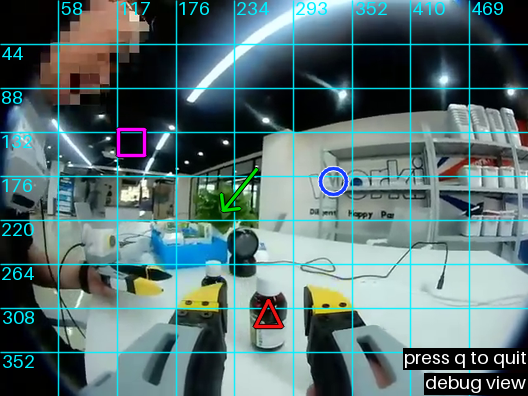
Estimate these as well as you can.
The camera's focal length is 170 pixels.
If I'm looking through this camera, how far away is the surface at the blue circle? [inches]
104.8
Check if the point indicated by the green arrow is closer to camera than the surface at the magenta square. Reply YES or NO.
YES
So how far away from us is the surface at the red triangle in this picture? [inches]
6.9
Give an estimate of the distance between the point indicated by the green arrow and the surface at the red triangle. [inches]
26.1
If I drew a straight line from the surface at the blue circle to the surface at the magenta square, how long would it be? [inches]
221.5
